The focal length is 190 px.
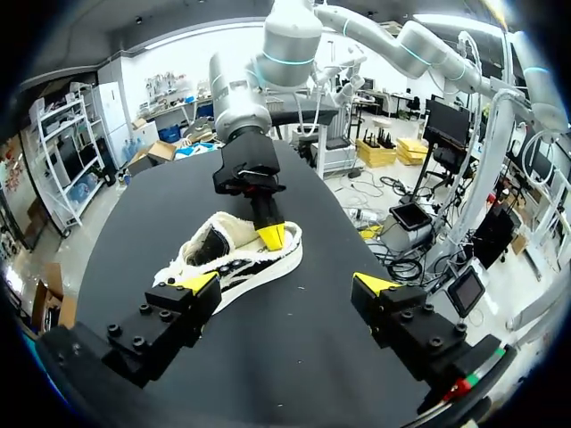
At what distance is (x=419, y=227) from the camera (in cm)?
88.9

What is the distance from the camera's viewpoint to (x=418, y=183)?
1423 millimetres

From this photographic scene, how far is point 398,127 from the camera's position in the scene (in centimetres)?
372.6

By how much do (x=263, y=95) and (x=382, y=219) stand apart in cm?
144.6

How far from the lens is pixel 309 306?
0.245 meters

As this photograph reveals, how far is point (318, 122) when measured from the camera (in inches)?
53.27

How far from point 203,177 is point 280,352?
50.6 cm

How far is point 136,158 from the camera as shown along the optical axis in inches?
43.94

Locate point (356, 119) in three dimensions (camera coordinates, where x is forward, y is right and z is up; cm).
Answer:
(227.9, 95.4, 124.3)

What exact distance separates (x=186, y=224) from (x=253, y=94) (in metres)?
0.303

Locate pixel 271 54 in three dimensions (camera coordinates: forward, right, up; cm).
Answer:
(19.9, -2.2, 21.8)

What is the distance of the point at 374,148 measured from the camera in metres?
2.006

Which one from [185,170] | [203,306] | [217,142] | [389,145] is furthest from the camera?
[389,145]

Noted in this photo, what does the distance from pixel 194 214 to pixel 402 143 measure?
280.7cm

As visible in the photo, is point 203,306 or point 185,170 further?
point 185,170

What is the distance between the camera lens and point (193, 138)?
120.6 centimetres

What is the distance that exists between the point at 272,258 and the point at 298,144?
6.944ft

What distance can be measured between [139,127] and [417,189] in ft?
14.915

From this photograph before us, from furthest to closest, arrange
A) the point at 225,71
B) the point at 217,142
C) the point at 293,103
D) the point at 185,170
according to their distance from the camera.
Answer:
the point at 293,103, the point at 217,142, the point at 185,170, the point at 225,71

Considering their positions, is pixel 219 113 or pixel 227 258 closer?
pixel 227 258

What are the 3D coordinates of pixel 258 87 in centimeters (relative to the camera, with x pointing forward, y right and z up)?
(27.0, -5.0, 20.7)

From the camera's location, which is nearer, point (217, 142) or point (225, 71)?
point (225, 71)

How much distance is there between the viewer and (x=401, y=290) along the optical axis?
6.4cm
